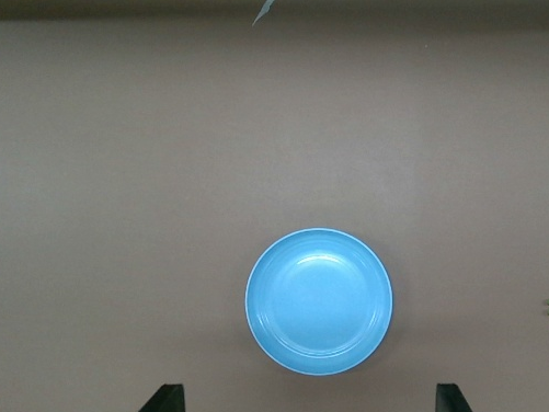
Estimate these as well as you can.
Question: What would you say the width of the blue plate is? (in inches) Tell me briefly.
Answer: For the blue plate, the width is 7.7in.

